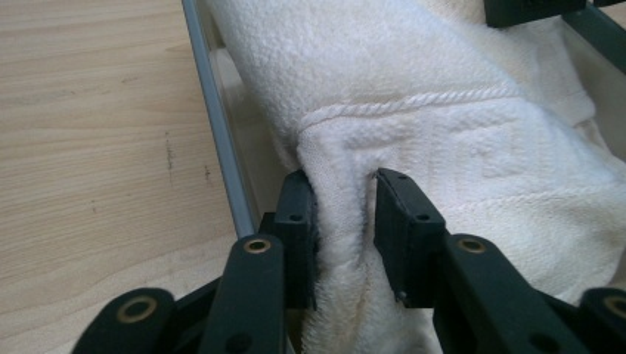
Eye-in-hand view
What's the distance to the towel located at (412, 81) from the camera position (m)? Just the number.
0.108
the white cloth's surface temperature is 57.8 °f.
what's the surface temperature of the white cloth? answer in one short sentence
the white cloth's surface temperature is 57.8 °f.
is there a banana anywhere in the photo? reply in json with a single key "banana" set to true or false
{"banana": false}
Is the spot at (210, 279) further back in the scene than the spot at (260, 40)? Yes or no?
yes
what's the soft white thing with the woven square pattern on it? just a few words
a white towel
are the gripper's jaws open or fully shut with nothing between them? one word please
open
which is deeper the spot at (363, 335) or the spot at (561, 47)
spot at (561, 47)
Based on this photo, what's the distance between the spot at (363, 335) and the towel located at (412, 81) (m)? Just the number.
0.082
